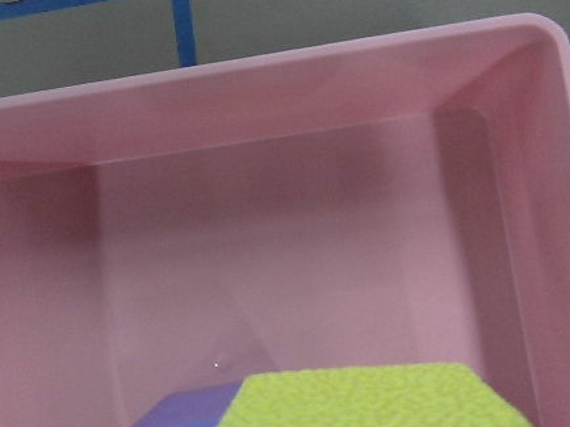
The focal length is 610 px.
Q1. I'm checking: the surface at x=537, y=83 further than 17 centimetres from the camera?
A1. Yes

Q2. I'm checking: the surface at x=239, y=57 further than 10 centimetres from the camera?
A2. Yes

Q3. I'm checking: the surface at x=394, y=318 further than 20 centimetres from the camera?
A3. Yes

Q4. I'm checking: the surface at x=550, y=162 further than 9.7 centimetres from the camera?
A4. Yes

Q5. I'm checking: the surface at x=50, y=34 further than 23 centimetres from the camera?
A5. Yes

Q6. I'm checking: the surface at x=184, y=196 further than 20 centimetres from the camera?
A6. Yes

